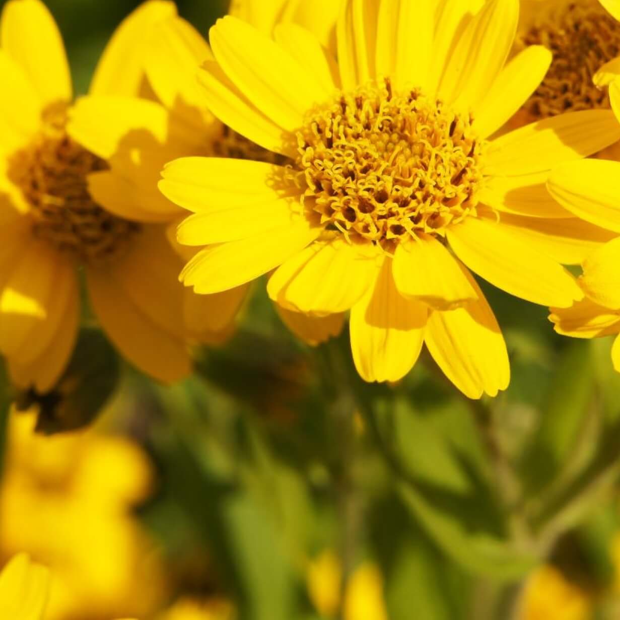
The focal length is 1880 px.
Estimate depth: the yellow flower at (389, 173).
Somewhere near 19.2 centimeters.
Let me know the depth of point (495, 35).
Roughly 18.8 centimeters.
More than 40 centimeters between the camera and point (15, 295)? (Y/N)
N
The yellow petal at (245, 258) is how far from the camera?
17.8 centimeters from the camera.
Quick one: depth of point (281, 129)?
About 19.2 centimeters.
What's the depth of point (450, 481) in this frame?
Somewhere near 21.7 centimeters.
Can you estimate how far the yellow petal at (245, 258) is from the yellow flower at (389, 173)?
Just about 2.1 centimeters.
